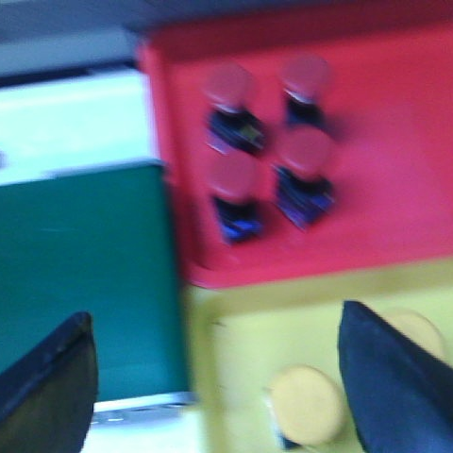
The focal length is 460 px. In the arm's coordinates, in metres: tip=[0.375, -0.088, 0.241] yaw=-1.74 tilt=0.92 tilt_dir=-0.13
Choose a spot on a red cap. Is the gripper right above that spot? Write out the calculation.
Red cap: at (231, 178)
Where the gripper would land: (246, 445)
Gap right in the image ≈ 0.001 m
Gap up in the image ≈ 0.146 m
Image right, in the arm's axes = (cos(yaw), sin(yaw)) = (cos(-1.74), sin(-1.74)) = (-0.168, -0.986)
Image up, in the arm's axes = (-sin(yaw), cos(yaw)) = (0.986, -0.168)
Move = gap right × image right + gap up × image up = 0.001 × (-0.168, -0.986) + 0.146 × (0.986, -0.168) = (0.144, -0.026) m
New position = tip + move = (0.375, -0.088) + (0.144, -0.026) = (0.519, -0.114) m
Distance to move = √(0.144² + (-0.026)²) = 0.146 m
Lined up (within 0.02 m)? 0.146 ≥ 0.02, so no
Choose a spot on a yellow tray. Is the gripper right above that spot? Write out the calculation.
Yellow tray: at (248, 330)
Where the gripper would land: (246, 445)
Gap right in the image ≈ 0.006 m
Gap up in the image ≈ 0.073 m
Image right, in the arm's axes = (cos(yaw), sin(yaw)) = (cos(-1.74), sin(-1.74)) = (-0.168, -0.986)
Image up, in the arm's axes = (-sin(yaw), cos(yaw)) = (0.986, -0.168)
Move = gap right × image right + gap up × image up = 0.006 × (-0.168, -0.986) + 0.073 × (0.986, -0.168) = (0.071, -0.018) m
New position = tip + move = (0.375, -0.088) + (0.071, -0.018) = (0.446, -0.106) m
Distance to move = √(0.071² + (-0.018)²) = 0.073 m
Lined up (within 0.02 m)? 0.073 ≥ 0.02, so no
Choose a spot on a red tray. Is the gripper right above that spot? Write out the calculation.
Red tray: at (420, 103)
Where the gripper would land: (246, 445)
Gap right in the image ≈ 0.171 m
Gap up in the image ≈ 0.270 m
Image right, in the arm's axes = (cos(yaw), sin(yaw)) = (cos(-1.74), sin(-1.74)) = (-0.168, -0.986)
Image up, in the arm's axes = (-sin(yaw), cos(yaw)) = (0.986, -0.168)
Move = gap right × image right + gap up × image up = 0.171 × (-0.168, -0.986) + 0.270 × (0.986, -0.168) = (0.237, -0.214) m
New position = tip + move = (0.375, -0.088) + (0.237, -0.214) = (0.612, -0.302) m
Distance to move = √(0.237² + (-0.214)²) = 0.319 m
Lined up (within 0.02 m)? 0.319 ≥ 0.02, so no
